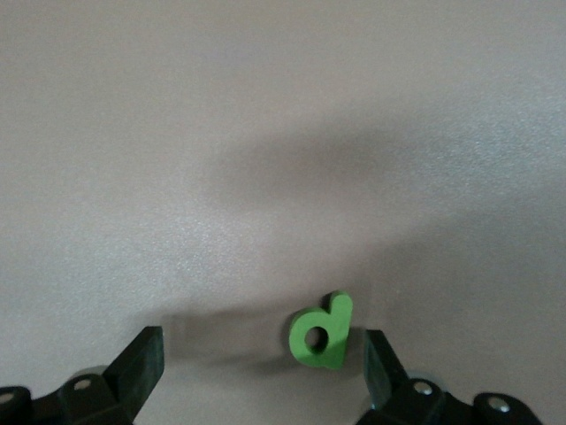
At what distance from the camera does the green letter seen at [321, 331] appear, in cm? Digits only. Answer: 15.1
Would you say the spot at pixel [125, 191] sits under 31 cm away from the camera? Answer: Yes.
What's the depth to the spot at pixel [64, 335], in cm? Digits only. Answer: 15.5
